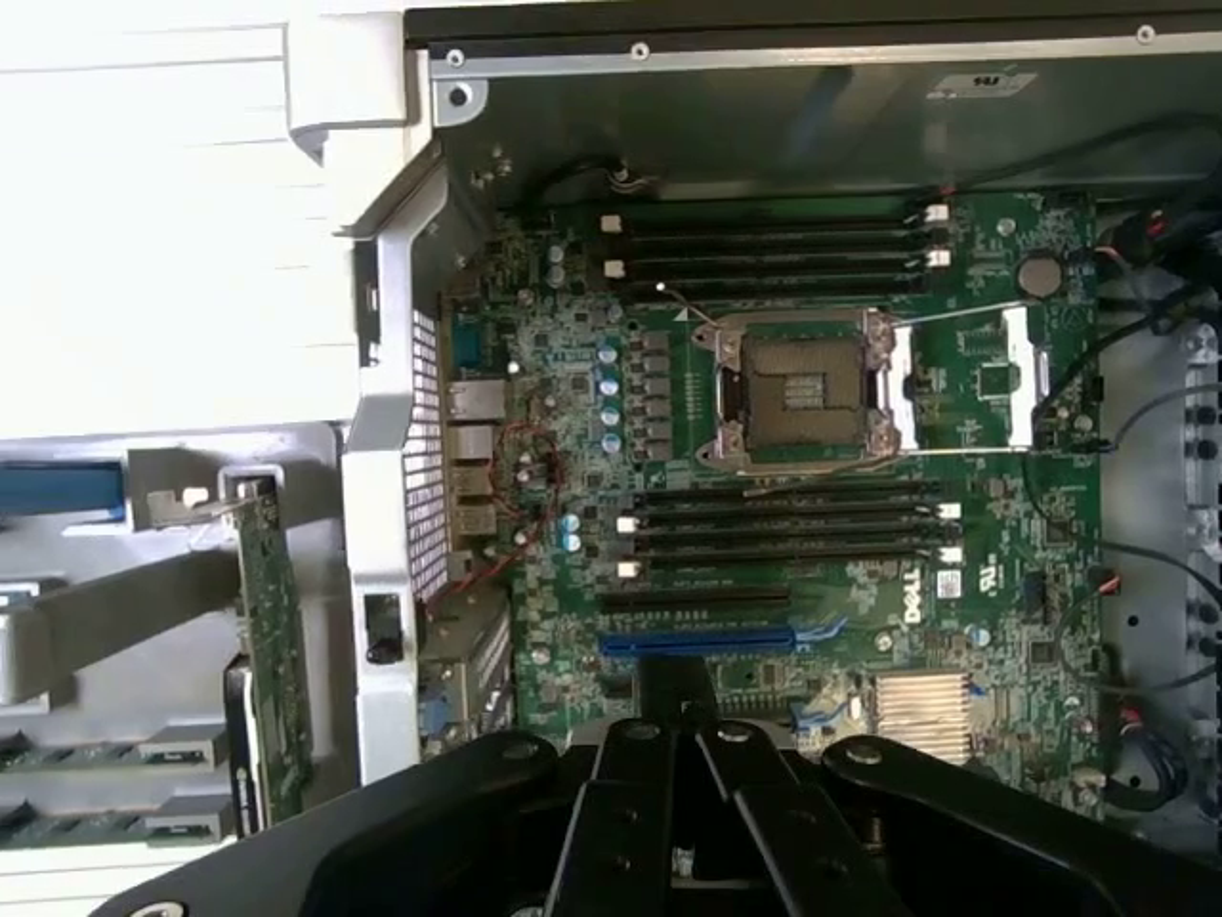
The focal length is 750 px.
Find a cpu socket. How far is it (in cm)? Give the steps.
Pixel: (804, 390)
Edges: (716, 395), (896, 389)
Size in pixels = √((896 − 716)² + (395 − 389)²) = 180 px
Real size ≈ 8.5 cm
Depth = focal length × real size / size in pixels = 750 × 8.5 / 180 = 35.4 cm
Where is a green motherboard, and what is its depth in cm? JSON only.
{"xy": [676, 495], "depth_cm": 35.8}
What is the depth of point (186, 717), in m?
0.37
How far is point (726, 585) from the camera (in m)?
0.36
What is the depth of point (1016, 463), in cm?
36.1
